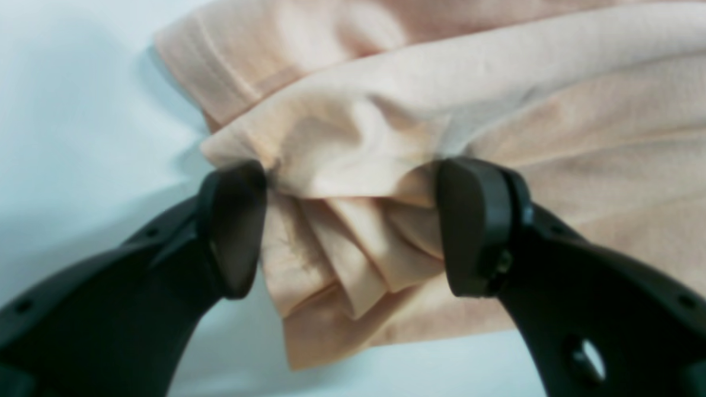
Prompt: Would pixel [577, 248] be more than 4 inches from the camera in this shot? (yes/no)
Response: No

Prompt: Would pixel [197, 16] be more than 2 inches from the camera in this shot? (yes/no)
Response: Yes

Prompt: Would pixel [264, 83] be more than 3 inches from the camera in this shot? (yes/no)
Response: Yes

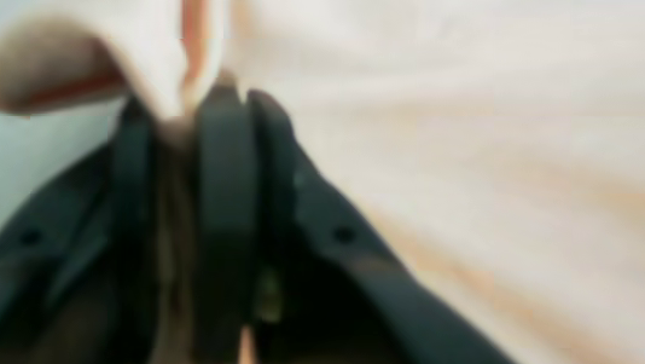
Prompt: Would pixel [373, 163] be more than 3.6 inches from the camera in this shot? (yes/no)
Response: Yes

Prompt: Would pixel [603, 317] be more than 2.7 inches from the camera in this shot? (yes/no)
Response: Yes

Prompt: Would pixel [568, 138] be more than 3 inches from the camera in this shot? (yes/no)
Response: Yes

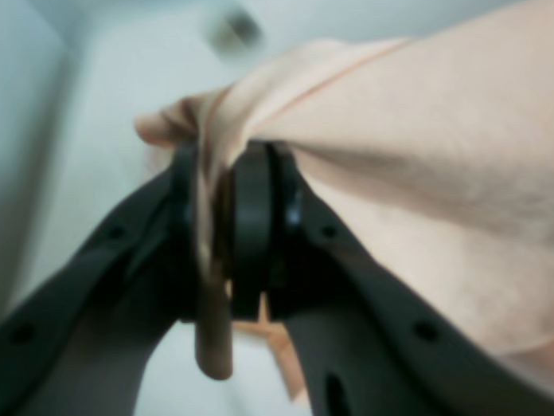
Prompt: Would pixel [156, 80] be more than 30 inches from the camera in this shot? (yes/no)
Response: No

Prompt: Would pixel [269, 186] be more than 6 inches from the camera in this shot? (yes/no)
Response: No

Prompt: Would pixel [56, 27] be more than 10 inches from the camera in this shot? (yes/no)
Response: Yes

